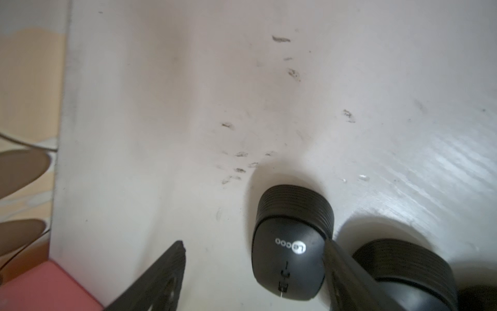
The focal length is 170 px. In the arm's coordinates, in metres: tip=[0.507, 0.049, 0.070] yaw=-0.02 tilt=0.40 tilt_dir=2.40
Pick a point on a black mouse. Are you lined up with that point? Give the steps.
Black mouse: pixel (294, 220)
Spot straight below the gripper: (264, 222)
Error right in the picture ≈ 0.020 m
Error up in the picture ≈ 0.006 m
Picture right, in the arm's axes = (cos(yaw), sin(yaw)) = (cos(-0.02), sin(-0.02)) = (1.000, -0.020)
Picture up, in the arm's axes = (-sin(yaw), cos(yaw)) = (0.020, 1.000)
Move = error right * picture right + error up * picture up = 0.020 * (1.000, -0.020) + 0.006 * (0.020, 1.000) = (0.020, 0.006) m
Goal = tip + move = (0.507, 0.049) + (0.020, 0.006) = (0.527, 0.055) m
Distance to move = sqrt(0.020^2 + 0.006^2) = 0.021 m
Lined up (within 0.02 m)? 0.021 >= 0.02, so no
